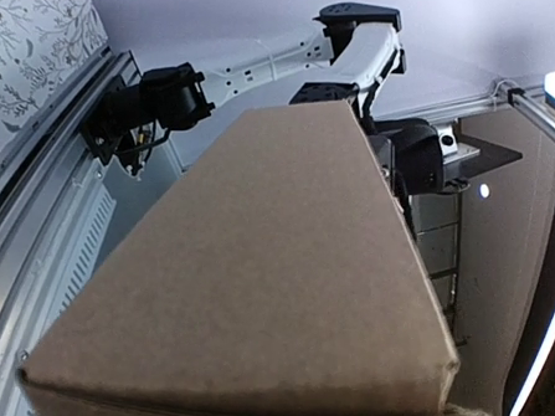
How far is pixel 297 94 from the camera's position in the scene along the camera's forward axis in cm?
39.8

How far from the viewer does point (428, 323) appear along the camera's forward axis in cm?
5.1

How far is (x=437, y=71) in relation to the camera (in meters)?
0.797

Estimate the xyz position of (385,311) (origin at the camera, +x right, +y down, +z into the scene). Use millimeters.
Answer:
(14, 13, 54)

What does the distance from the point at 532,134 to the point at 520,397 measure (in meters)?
2.678

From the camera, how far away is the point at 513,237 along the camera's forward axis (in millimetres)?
3376

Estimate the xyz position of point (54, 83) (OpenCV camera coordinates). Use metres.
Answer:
(-0.268, -0.154, 0.449)

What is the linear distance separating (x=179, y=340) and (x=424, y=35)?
33.10 inches

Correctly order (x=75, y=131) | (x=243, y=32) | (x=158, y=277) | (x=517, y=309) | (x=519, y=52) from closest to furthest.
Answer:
(x=158, y=277), (x=75, y=131), (x=243, y=32), (x=519, y=52), (x=517, y=309)

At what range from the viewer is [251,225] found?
0.079 m

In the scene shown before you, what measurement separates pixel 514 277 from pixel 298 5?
369.8 centimetres

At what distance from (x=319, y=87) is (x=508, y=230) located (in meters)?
3.659

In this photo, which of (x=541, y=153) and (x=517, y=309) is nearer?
(x=541, y=153)

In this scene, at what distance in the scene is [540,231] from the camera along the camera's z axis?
9.862ft

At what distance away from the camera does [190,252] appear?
71 millimetres

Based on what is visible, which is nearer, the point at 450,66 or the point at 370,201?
the point at 370,201

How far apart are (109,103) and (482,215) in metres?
3.956

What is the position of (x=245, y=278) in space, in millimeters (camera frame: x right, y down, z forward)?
(-5, 11, 63)

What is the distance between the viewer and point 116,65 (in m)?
0.646

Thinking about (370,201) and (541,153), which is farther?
(541,153)

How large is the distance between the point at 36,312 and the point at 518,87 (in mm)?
926

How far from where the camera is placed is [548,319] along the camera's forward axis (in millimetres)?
3215

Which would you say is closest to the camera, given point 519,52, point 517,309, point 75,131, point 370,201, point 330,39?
point 370,201
